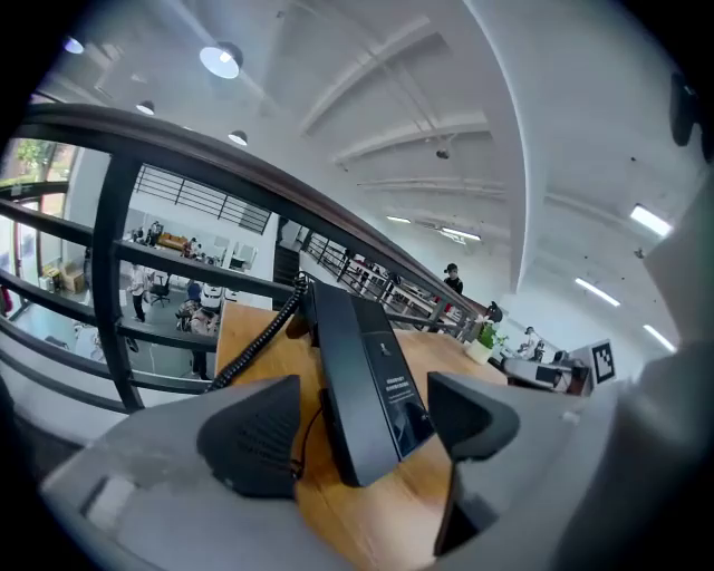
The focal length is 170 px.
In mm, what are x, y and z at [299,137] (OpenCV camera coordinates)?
(-2187, -5248, 4462)

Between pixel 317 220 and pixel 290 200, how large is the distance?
0.219ft

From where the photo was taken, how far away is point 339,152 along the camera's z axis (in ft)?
16.11

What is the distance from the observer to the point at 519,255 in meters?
2.22

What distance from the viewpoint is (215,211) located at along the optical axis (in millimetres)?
4371

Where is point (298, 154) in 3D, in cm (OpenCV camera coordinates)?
(-229.2, -480.7, 484.7)

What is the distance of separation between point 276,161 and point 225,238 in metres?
3.17

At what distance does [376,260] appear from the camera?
1.539 feet

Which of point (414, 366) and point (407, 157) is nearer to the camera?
point (414, 366)

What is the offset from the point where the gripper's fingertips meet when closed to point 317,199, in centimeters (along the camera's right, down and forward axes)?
(-9.8, -23.1, 19.3)

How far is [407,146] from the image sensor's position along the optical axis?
316.4 centimetres

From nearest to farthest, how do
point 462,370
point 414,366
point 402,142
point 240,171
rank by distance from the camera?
1. point 240,171
2. point 414,366
3. point 462,370
4. point 402,142

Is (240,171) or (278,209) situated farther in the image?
(278,209)

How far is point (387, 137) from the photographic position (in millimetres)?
3184

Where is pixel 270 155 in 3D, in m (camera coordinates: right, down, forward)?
(-3.149, -4.573, 4.439)

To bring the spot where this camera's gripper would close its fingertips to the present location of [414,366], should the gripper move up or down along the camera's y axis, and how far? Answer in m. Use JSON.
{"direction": "down", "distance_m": 0.143}

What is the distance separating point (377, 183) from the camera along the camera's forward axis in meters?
5.52

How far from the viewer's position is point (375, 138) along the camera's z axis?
3.56 m

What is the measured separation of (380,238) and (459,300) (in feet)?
2.81

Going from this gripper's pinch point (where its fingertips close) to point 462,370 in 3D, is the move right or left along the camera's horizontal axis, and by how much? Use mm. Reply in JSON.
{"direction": "right", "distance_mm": 332}

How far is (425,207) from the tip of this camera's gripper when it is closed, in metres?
6.48

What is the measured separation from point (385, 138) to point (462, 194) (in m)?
2.32

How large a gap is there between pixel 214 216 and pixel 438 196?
7.09 m

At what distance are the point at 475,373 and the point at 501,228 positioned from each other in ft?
15.68

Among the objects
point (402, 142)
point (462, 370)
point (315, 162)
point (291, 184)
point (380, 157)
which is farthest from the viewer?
point (315, 162)

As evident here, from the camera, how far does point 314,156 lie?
5.15 metres
